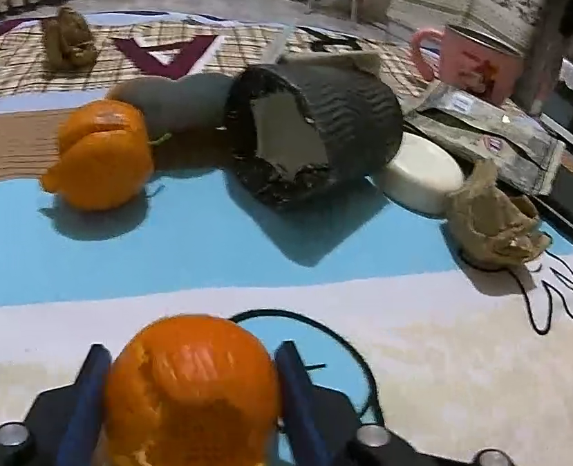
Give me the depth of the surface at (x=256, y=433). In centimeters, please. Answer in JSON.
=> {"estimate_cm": 9}
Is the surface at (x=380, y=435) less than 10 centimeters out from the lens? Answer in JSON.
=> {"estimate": true}
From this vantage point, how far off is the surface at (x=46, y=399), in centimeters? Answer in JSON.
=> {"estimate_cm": 8}
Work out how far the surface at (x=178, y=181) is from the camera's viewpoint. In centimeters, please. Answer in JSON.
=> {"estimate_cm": 20}
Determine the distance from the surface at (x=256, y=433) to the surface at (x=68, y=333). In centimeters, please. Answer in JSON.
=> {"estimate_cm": 8}
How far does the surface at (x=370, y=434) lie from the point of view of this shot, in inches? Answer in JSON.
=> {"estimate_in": 3}
